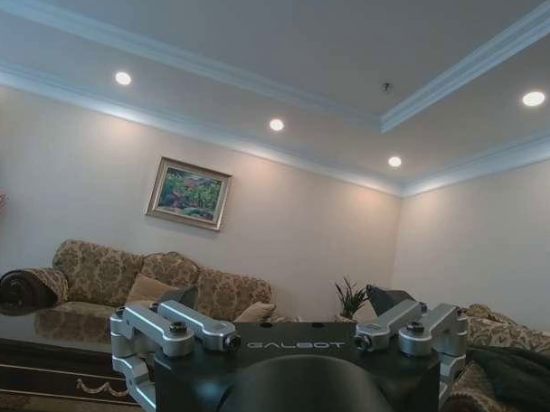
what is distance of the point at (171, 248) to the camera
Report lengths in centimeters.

about 370.1 cm

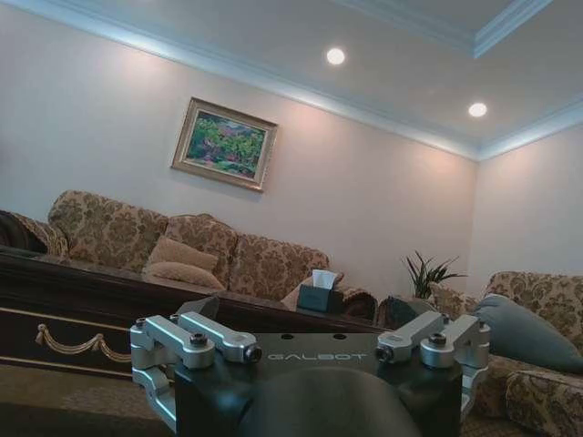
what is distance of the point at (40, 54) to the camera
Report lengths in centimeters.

about 282.8 cm

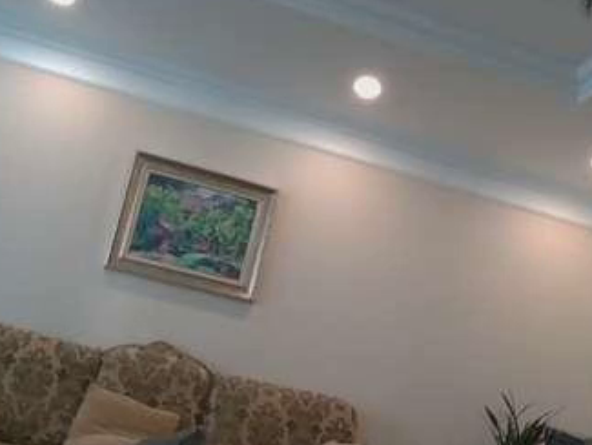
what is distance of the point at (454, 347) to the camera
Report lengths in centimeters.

about 410.3 cm

